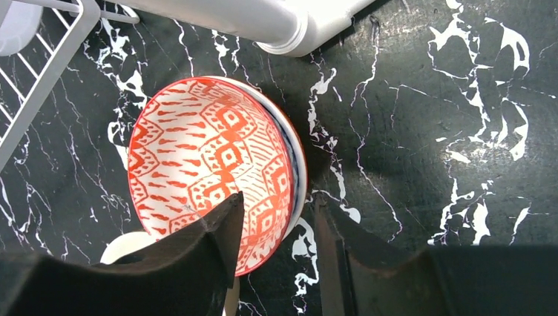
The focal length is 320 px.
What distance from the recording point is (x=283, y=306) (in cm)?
28.0

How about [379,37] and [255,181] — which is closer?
[379,37]

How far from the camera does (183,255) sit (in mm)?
77

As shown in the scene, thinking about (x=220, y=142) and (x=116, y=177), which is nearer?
(x=220, y=142)

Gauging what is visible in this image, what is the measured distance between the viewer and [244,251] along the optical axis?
0.660 ft

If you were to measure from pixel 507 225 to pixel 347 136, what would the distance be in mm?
120

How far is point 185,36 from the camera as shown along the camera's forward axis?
252 millimetres

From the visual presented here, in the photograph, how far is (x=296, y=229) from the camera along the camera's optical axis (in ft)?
0.843

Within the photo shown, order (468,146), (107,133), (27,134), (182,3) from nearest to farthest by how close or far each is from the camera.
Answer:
(182,3) → (468,146) → (107,133) → (27,134)

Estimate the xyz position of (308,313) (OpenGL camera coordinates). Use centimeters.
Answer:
(2.5, -13.4, -27.2)

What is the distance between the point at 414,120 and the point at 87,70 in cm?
27.8

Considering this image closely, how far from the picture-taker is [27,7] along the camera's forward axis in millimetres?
223

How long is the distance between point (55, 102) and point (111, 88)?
0.243 ft

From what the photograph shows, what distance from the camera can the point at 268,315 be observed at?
288 millimetres

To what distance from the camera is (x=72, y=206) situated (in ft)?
1.133

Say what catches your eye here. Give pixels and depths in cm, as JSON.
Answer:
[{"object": "foot joint", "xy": [302, 19], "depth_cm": 17.1}]

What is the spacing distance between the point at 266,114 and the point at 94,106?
21.4 cm

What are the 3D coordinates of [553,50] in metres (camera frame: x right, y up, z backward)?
(0.154, 0.061, -0.173)
